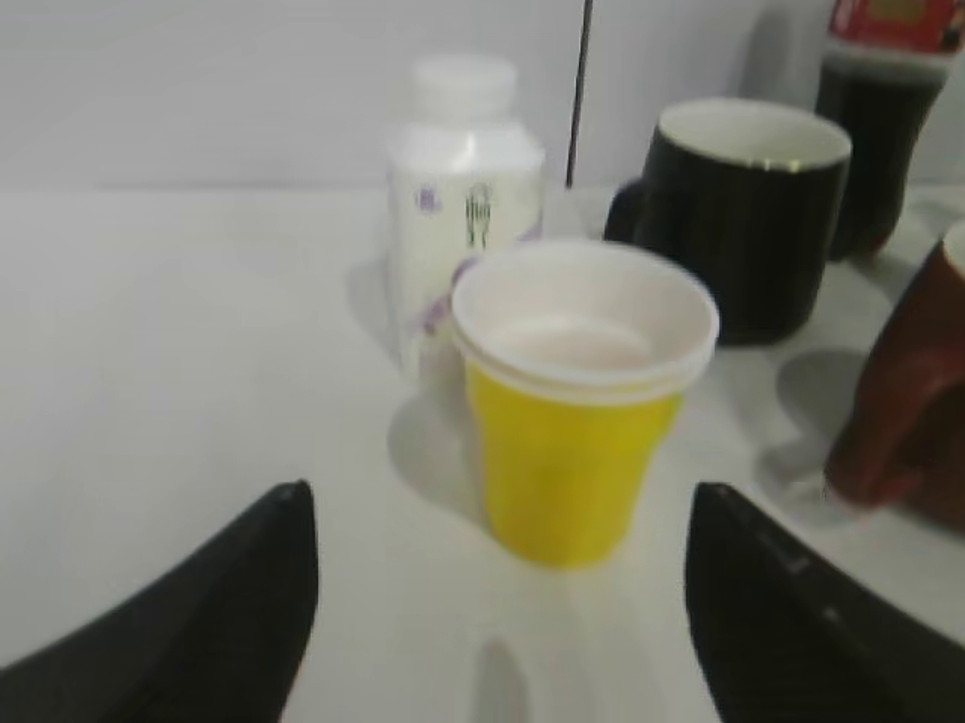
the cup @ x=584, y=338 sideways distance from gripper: Right: 0.028 meters
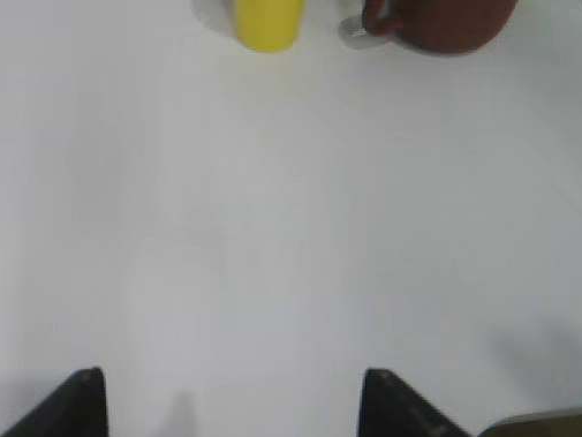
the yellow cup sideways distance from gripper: Right: 0.030 meters
